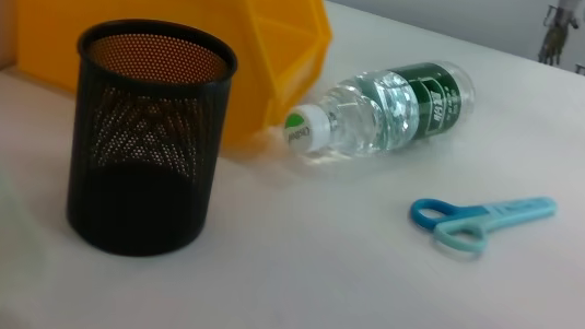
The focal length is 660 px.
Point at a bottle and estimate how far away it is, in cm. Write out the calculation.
Pixel: (374, 113)
Endpoints: (370, 72), (388, 151)
Size in the image = √((388 - 370)² + (151 - 72)²) = 81 px
True size ≈ 6.0 cm
Depth = focal length × true size / size in the image = 660 × 6.0 / 81 = 48.9 cm
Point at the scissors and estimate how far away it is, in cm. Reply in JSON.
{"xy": [479, 220], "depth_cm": 43.3}
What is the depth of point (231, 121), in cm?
44.8
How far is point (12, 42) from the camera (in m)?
0.52
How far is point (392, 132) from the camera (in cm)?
48.0
